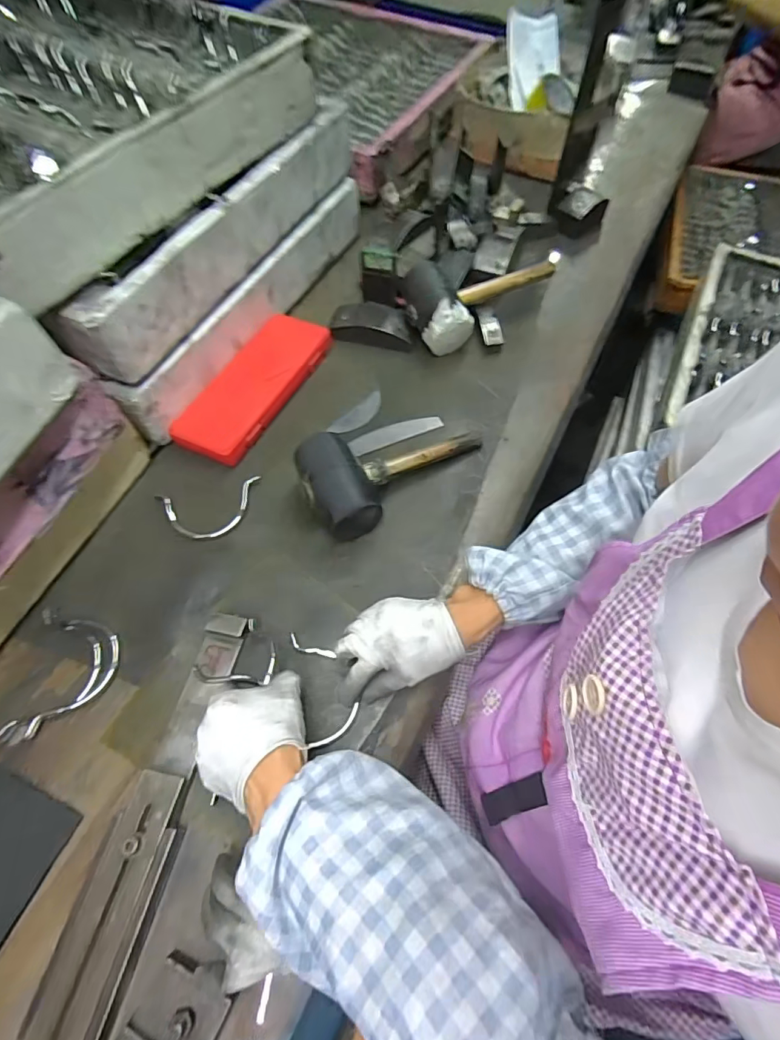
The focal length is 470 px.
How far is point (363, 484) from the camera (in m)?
0.530
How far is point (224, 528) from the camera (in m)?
0.547
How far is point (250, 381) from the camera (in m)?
0.619
